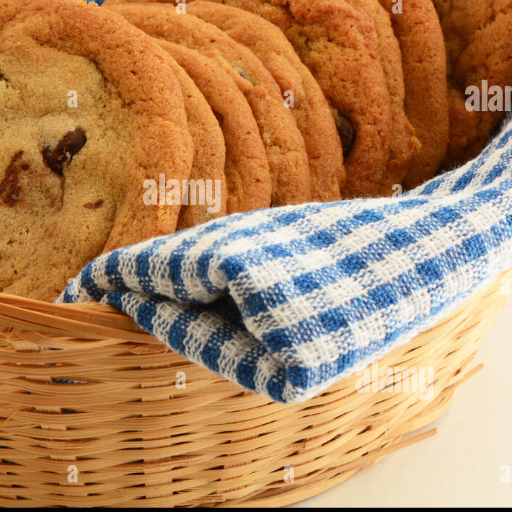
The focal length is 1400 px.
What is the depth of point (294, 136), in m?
0.314
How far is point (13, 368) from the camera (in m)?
0.264
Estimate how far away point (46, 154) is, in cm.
30.3
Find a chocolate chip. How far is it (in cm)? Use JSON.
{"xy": [12, 181], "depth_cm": 30.3}
